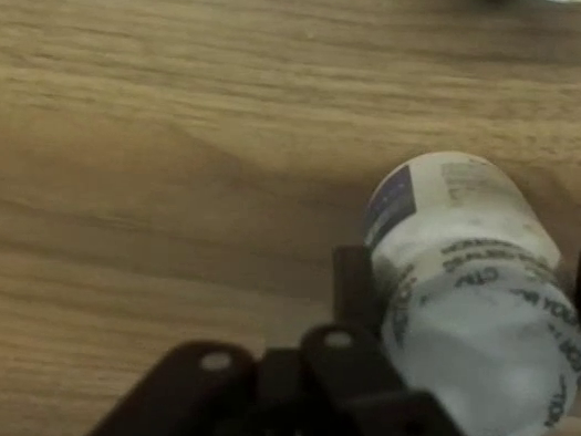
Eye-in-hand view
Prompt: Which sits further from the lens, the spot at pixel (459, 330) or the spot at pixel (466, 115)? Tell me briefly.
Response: the spot at pixel (466, 115)

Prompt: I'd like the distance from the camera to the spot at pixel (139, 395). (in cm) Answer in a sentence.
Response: The spot at pixel (139, 395) sits about 11.3 cm away.

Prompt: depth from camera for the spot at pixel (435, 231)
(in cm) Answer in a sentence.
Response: It's about 16.4 cm away.

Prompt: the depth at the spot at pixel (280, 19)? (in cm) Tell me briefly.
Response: 21.9 cm, roughly.

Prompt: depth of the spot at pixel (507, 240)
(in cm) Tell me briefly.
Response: Looks like 15.8 cm.

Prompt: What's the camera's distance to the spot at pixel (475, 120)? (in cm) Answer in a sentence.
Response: It's 22.2 cm away.

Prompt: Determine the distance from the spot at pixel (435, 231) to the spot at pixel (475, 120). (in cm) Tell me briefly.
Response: Around 6.9 cm, point to point.

